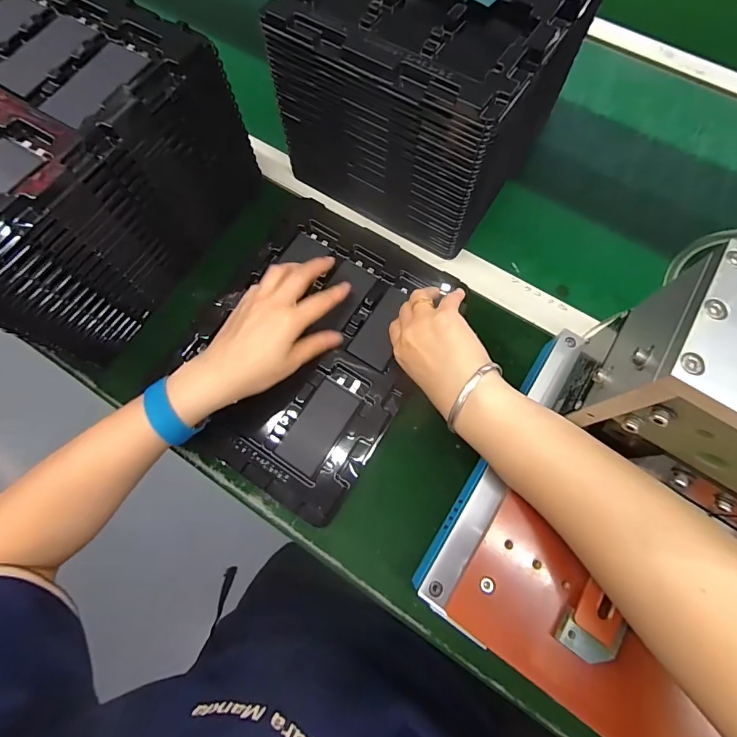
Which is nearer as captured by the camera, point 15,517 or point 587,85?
point 15,517

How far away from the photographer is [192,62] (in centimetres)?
32.4

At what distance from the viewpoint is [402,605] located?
0.379m

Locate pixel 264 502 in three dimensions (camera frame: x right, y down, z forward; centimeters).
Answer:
(-9.3, 11.9, 40.3)

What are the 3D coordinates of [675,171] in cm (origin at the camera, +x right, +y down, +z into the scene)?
(38.4, -24.8, 50.3)

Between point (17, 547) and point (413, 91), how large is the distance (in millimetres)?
439

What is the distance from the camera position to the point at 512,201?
473 millimetres

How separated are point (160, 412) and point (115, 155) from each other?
198mm

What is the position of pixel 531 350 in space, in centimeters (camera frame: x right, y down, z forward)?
(16.7, -2.0, 43.1)

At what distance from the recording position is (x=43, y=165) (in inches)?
11.74

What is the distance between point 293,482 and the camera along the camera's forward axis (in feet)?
1.276

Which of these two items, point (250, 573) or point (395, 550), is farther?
point (250, 573)

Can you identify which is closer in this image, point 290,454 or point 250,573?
point 290,454

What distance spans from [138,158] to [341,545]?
14.44 inches

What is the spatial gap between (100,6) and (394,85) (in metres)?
0.264

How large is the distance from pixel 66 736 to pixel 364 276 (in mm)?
385

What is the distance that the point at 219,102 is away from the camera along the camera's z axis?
36.9 cm

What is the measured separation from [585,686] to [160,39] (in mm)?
542

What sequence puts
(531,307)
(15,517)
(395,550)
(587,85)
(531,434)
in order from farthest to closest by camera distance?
(587,85), (531,307), (395,550), (15,517), (531,434)

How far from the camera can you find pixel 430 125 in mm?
319

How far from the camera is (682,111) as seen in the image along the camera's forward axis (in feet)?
1.713

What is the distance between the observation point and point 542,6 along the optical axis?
0.318m

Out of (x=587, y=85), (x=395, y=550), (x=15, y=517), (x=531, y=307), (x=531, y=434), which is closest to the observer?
(x=531, y=434)
